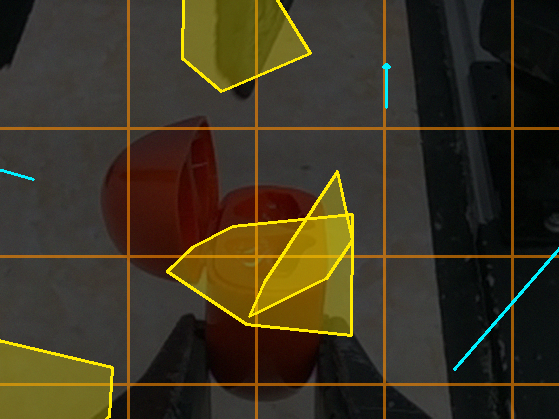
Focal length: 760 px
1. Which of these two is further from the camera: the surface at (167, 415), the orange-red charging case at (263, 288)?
The orange-red charging case at (263, 288) is deeper.
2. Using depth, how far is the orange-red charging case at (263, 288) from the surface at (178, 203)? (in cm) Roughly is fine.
They're about 2 centimeters apart.
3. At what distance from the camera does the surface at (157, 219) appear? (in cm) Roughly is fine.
Maybe 12 centimeters.
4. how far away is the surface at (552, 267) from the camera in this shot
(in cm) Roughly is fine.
48 centimeters.
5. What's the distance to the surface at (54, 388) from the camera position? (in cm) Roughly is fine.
Maybe 42 centimeters.
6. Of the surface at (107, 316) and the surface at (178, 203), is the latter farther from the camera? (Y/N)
N.
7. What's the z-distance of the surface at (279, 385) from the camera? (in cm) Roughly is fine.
The camera is 13 centimeters from the surface at (279, 385).
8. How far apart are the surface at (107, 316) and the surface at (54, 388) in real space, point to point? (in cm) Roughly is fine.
About 6 centimeters, straight-line.
